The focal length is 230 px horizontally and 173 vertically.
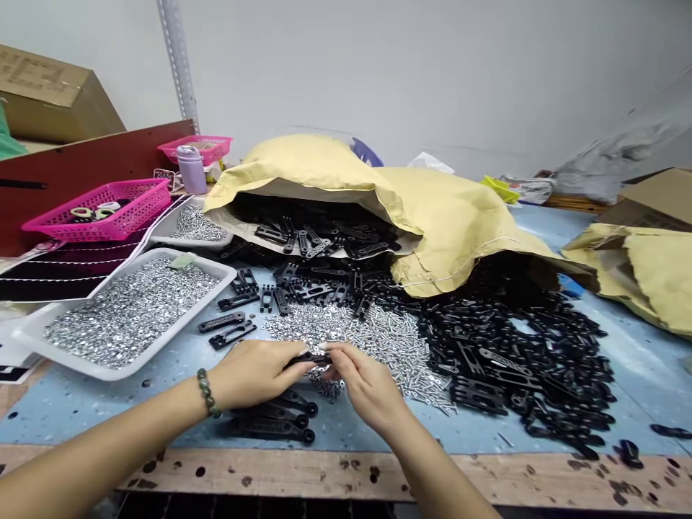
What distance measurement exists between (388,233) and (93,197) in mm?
708

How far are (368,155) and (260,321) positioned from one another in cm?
126.2

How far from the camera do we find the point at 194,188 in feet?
2.156

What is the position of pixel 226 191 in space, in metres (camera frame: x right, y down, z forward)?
(-0.222, -0.169, 0.388)

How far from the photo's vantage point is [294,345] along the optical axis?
261mm

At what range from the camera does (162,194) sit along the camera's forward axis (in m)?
0.463

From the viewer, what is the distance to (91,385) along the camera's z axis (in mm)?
227

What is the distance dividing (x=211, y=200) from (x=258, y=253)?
169 mm

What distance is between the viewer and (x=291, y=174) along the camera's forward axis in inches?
17.55

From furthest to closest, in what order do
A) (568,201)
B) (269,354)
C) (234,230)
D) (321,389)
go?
(568,201)
(234,230)
(321,389)
(269,354)

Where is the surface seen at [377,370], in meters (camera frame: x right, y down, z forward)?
(0.032, 0.162, 0.261)

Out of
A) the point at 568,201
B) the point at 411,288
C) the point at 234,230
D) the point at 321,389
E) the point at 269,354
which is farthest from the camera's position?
the point at 568,201

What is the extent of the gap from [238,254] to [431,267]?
411mm

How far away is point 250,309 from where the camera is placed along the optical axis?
0.389m

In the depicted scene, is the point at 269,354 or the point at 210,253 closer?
the point at 269,354

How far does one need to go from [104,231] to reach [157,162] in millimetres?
528

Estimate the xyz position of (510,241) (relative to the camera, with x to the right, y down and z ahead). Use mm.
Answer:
(260, -38, 434)

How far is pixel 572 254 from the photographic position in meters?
0.938

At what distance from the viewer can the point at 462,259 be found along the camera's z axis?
51.6 centimetres

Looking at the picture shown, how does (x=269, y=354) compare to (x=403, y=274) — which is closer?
(x=269, y=354)

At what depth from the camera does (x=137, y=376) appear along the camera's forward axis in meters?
0.250

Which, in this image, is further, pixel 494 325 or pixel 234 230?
pixel 494 325

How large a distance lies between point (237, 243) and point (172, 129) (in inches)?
27.21
